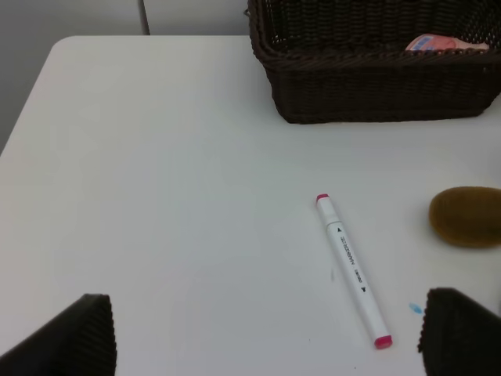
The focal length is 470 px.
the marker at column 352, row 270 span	0.155 m
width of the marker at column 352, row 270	0.016 m
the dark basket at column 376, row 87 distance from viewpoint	0.504 m
